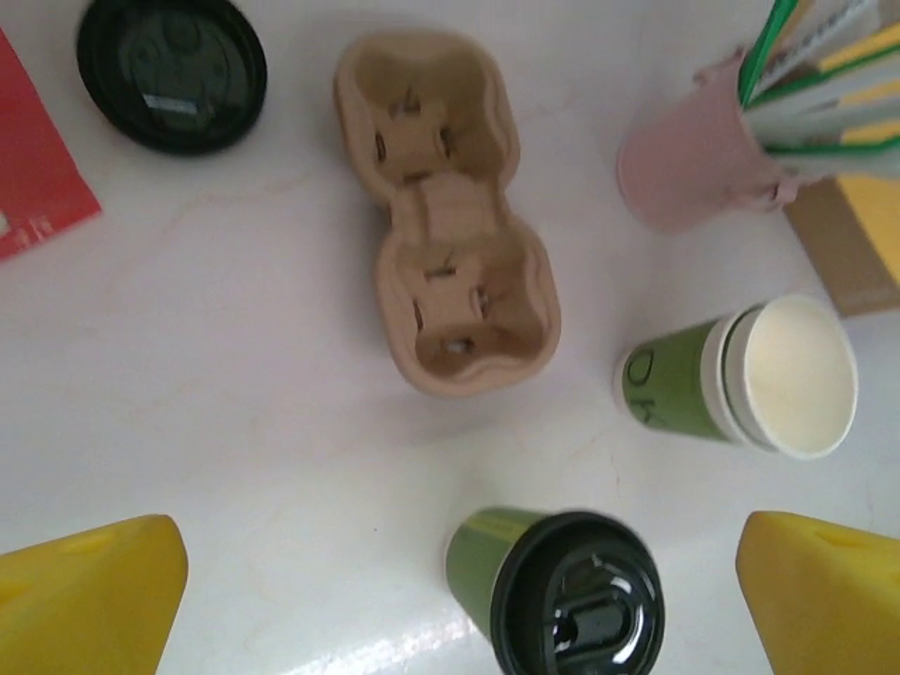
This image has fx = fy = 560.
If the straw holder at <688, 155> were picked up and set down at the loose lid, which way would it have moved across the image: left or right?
left
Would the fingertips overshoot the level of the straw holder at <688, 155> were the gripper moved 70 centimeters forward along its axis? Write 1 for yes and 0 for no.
1
